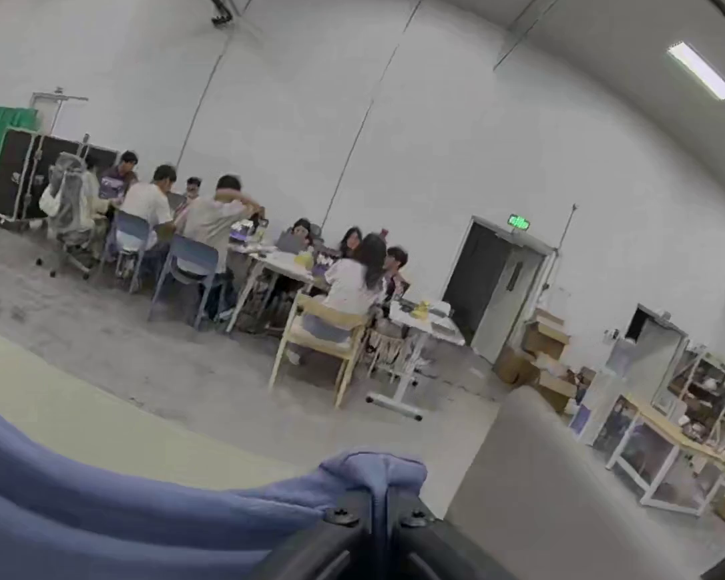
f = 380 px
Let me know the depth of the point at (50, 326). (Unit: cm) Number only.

213.8

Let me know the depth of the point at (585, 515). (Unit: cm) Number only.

50.7

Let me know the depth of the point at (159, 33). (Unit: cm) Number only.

514.6

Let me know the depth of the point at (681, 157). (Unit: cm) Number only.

546.7

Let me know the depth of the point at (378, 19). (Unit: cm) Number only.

522.1

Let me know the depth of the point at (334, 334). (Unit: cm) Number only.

269.8

